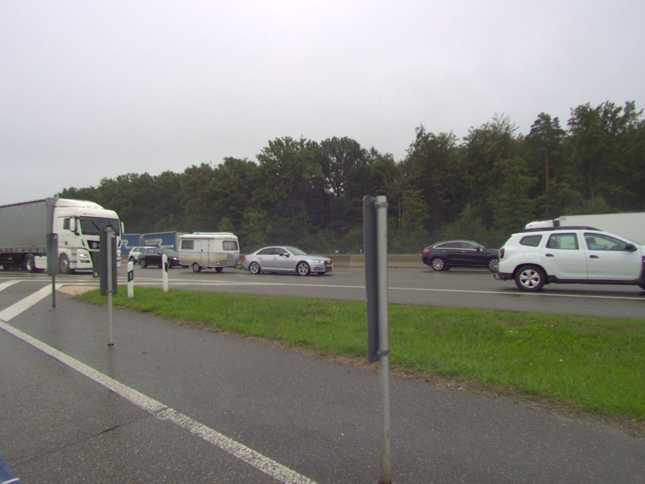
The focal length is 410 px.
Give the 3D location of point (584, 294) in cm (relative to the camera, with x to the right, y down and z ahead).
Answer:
(616, 121, 1000)

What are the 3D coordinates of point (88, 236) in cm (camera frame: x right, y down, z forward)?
(-1280, -29, 2191)

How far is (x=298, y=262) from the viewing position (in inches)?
742

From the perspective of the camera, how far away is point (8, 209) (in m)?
24.0

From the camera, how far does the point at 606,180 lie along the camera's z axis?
75.3m

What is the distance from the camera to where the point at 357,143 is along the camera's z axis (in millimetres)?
2522

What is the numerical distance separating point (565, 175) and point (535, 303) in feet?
255

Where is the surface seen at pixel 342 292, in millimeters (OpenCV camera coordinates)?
(524, 1277, 10756)

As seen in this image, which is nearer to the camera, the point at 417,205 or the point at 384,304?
the point at 384,304

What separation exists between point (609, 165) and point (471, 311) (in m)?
82.3

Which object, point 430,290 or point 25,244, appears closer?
point 430,290

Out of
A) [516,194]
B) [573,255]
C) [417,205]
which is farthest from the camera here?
[417,205]

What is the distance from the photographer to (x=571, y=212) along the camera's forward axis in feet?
224

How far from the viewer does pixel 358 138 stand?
2.50 metres

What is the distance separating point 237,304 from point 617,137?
291 feet

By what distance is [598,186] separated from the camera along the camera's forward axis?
73.2 metres

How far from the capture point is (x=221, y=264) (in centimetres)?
2197

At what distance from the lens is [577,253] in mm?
10145

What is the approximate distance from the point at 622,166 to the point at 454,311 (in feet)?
271

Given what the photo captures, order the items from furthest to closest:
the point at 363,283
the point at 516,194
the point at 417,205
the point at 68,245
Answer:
the point at 417,205 > the point at 516,194 > the point at 68,245 > the point at 363,283

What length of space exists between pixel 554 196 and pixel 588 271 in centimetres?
6578

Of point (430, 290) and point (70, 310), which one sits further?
point (430, 290)

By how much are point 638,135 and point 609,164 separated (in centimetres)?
718
